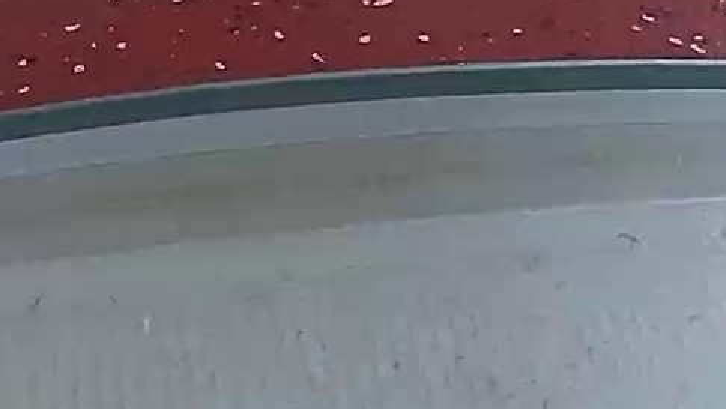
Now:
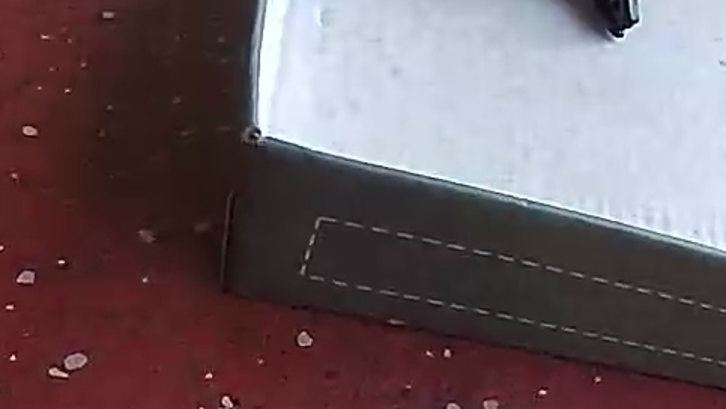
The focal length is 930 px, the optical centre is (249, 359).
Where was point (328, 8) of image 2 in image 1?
out of view
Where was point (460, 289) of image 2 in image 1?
out of view
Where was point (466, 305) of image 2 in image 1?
out of view
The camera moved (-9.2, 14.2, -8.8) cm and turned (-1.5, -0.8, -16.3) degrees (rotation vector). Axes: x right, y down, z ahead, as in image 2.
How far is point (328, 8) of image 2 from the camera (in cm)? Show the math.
Same point in image 1: out of view, so can't triangulate
Estimated depth ≈ 19.8 cm
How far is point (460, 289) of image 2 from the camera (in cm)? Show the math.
Same point in image 1: out of view, so can't triangulate
Estimated depth ≈ 14.5 cm
